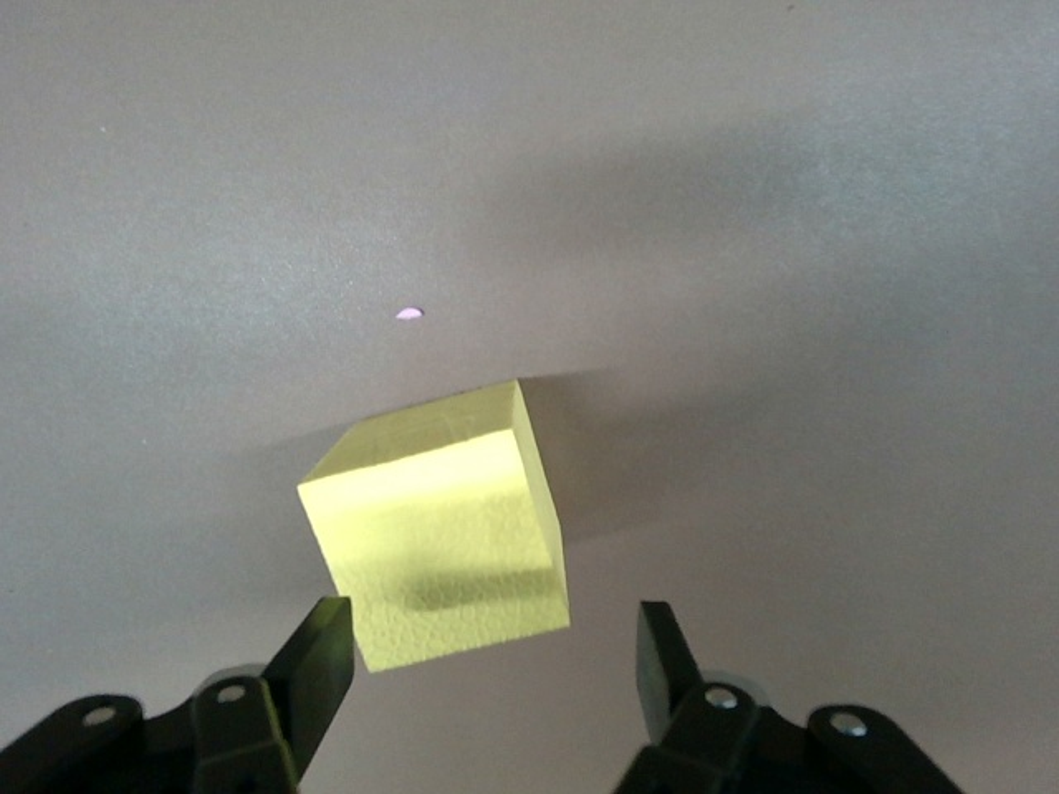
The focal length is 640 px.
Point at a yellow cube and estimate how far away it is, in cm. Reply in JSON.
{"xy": [444, 530], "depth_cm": 17.3}
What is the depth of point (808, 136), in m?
0.210
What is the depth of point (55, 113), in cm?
20.6
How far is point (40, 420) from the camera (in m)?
0.230
